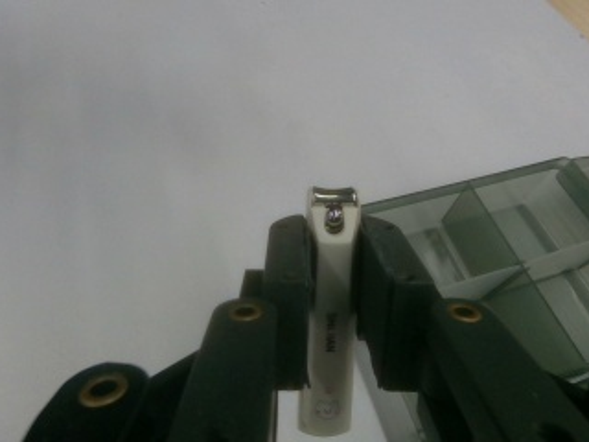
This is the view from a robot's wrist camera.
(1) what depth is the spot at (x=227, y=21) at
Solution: 31.6 cm
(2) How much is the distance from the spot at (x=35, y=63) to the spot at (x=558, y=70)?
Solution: 39.5 cm
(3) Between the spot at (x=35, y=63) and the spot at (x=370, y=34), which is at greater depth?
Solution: the spot at (x=370, y=34)
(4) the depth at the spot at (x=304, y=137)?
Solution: 26.1 cm
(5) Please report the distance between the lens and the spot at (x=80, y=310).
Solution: 19.2 cm
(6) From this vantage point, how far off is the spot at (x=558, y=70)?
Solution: 32.1 cm
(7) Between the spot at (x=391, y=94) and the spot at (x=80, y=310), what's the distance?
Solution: 24.0 cm
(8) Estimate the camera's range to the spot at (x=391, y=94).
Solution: 28.9 cm
